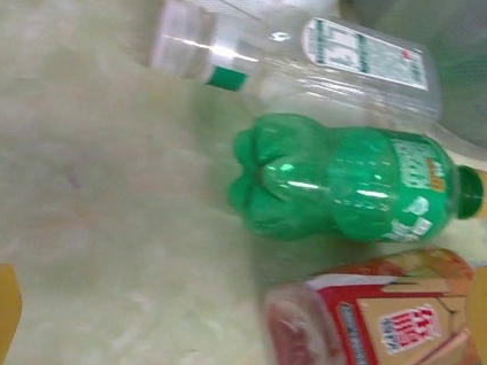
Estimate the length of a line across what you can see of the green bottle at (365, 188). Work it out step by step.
Real size ≈ 5.7 cm
Opposite edges: (360, 240), (371, 127)
Apparent size = √((371 - 360)² + (240 - 127)²) = 114 px
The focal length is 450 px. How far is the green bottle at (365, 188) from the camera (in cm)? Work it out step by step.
Distance = focal length · real size / apparent size = 450 · 5.7 / 114 = 22.5 cm
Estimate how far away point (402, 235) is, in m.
0.228
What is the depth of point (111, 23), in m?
0.267
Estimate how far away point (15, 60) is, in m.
0.233
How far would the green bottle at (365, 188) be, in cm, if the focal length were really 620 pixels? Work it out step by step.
Distance = focal length · real size / apparent size = 620 · 5.7 / 114 = 31.0 cm
